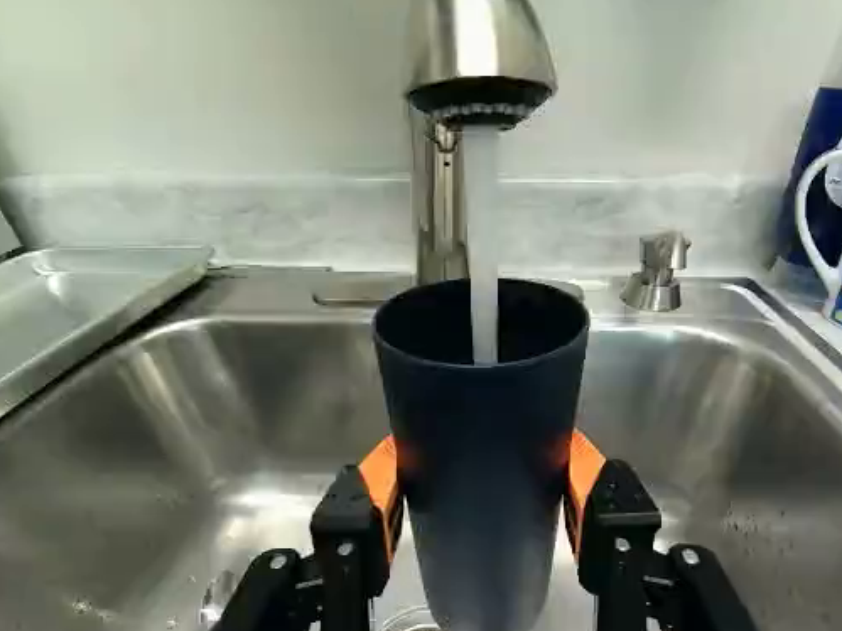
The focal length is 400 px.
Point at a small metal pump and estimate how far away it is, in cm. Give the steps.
Pixel: (655, 274)
Endpoints: (648, 311), (660, 233)
Span in pixels = √((660 − 648)² + (311 − 233)²) = 79 px
Real span ≈ 6.7 cm
Depth = focal length × real span / span in pixels = 400 × 6.7 / 79 = 33.9 cm
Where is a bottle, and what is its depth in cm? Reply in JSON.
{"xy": [836, 122], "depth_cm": 32.0}
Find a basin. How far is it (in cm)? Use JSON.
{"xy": [76, 513], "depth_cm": 29.4}
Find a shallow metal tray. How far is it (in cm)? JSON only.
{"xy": [66, 299], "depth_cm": 40.9}
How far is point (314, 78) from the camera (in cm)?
38.0
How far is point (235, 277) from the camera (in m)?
0.430
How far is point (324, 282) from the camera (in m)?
0.402
